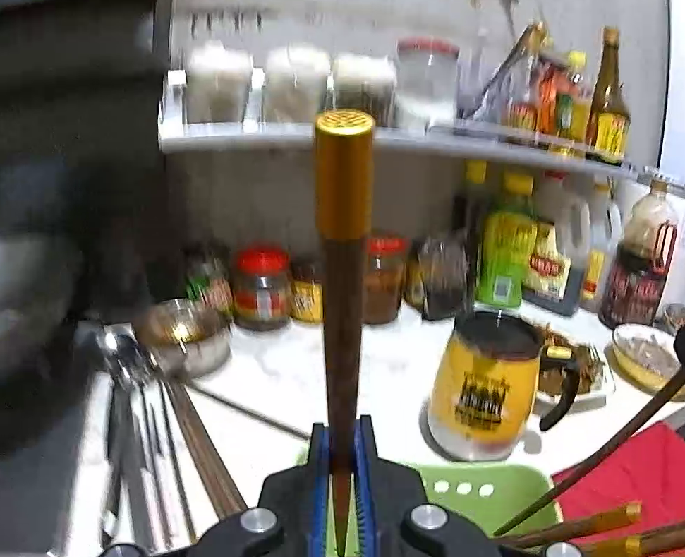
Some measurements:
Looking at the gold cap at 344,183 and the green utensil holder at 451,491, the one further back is the green utensil holder.
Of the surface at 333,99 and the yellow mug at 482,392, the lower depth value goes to the yellow mug at 482,392.
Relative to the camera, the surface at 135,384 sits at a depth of 47 cm.
